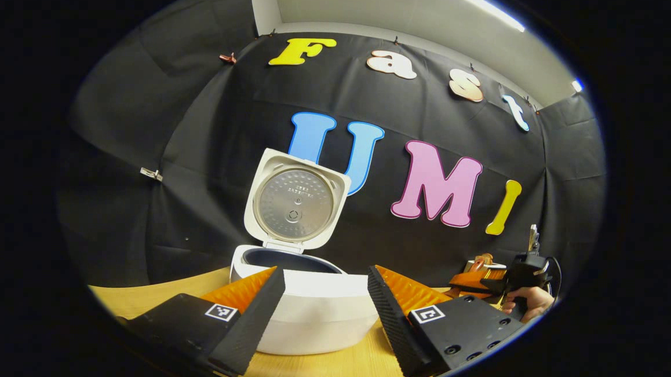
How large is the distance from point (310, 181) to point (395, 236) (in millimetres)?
384

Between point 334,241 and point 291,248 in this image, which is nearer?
point 291,248

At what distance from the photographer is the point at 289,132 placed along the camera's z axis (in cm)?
61.6

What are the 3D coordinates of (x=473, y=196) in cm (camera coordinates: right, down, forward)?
(55.1, 3.9, 59.2)

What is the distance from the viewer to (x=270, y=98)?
2.069 feet

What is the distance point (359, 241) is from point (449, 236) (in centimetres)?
36.6

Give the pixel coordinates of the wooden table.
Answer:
[149,297]

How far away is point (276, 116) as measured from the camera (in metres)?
0.623

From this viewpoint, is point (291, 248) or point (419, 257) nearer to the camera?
point (291, 248)

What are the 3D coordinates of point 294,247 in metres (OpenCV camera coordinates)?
(-0.112, 0.184, 0.474)

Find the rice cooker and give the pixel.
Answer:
(306, 314)

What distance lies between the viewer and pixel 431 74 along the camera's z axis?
63.5cm

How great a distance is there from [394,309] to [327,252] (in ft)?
1.885

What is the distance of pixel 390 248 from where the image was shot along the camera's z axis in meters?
0.619

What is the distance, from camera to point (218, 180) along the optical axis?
62.2 centimetres

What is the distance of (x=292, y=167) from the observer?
1.402 feet

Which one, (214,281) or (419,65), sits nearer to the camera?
(214,281)

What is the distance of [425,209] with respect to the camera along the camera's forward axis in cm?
60.1

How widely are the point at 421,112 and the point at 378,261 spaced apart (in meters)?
0.668
